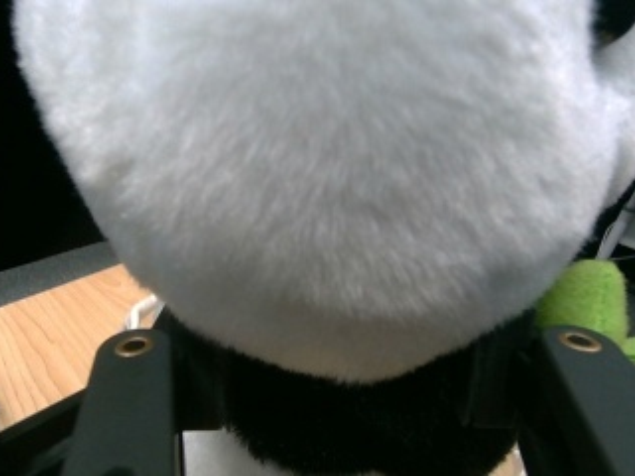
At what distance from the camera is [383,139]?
0.161ft

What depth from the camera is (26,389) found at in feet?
1.211

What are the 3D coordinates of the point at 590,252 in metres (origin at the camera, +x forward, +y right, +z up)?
(1.861, 1.146, -0.063)

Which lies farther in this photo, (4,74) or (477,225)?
(4,74)

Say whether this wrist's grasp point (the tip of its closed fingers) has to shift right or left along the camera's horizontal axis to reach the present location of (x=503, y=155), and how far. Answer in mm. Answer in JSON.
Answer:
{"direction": "right", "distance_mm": 18}

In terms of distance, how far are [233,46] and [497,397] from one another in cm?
7.0

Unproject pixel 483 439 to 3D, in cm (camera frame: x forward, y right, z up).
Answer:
(8.1, 3.1, -3.7)

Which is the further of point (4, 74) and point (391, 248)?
point (4, 74)

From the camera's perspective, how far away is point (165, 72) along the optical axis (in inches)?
1.90

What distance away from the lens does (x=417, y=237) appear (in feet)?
0.176

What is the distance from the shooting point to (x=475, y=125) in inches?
1.96

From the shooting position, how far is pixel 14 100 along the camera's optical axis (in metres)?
1.071

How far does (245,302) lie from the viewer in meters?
0.057

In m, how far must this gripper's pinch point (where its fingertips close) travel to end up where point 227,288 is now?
0.058

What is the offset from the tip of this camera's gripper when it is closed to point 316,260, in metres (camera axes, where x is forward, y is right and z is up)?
(-0.059, -0.004, 0.004)

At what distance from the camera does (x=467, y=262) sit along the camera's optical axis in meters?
0.056

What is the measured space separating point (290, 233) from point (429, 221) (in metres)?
0.017

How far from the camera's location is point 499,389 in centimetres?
7.6

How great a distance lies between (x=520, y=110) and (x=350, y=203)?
0.022 m

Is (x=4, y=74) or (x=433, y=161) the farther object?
(x=4, y=74)

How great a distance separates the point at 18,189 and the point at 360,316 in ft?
4.551

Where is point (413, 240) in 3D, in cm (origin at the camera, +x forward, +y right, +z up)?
(5.4, 1.2, 0.0)

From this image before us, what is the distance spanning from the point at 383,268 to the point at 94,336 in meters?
0.457

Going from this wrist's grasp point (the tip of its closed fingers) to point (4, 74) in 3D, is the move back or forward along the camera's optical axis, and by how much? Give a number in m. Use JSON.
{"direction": "forward", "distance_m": 0.925}

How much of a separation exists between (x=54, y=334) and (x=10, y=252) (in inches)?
39.36
